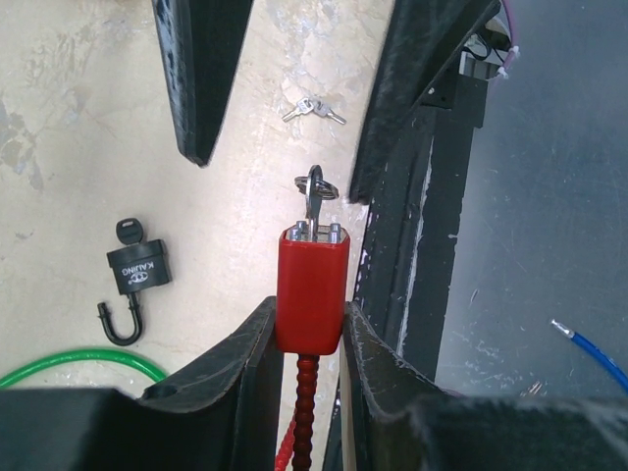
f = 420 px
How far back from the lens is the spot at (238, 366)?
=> 8.6 centimetres.
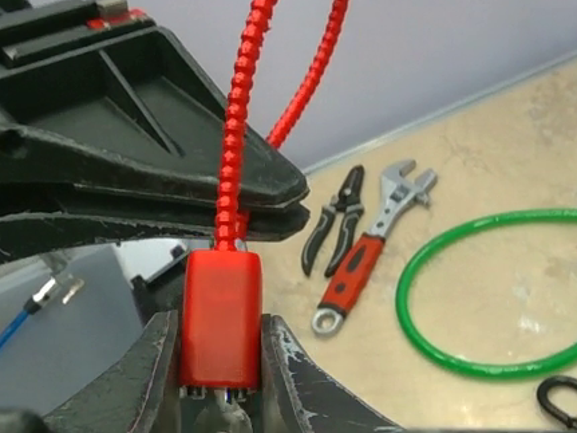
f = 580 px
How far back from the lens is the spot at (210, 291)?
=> 13.0 centimetres.
